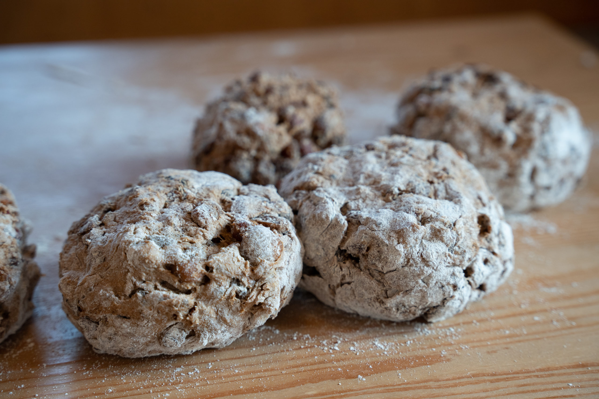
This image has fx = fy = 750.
A grasp on the floured dough ball located at column 180, row 264 requires a jaw opening of about 0.12 m.
